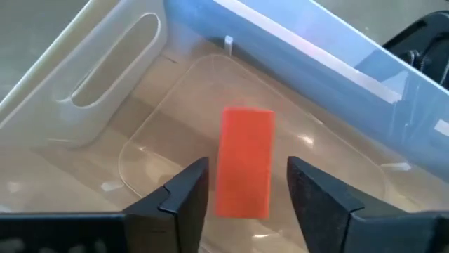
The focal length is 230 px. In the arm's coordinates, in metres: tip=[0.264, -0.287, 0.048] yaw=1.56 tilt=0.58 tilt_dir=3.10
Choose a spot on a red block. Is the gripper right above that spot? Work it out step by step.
Red block: pixel (244, 169)
Spot straight below the gripper: (251, 165)
Gap right in the picture ~ -0.003 m
Gap up in the picture ~ -0.002 m
Picture right, in the arm's axes = (cos(yaw), sin(yaw)) = (cos(1.56), sin(1.56)) = (0.011, 1.000)
Picture up, in the arm's axes = (-sin(yaw), cos(yaw)) = (-1.000, 0.011)
Move = gap right * picture right + gap up * picture up = -0.003 * (0.011, 1.000) + (-0.002) * (-1.000, 0.011) = (0.002, -0.003) m
Target = tip + move = (0.264, -0.287) + (0.002, -0.003) = (0.266, -0.290) m
Distance to move = sqrt(0.002**2 + (-0.003)**2) = 0.004 m
Lined up (within 0.02 m)? 0.004 < 0.02, so yes
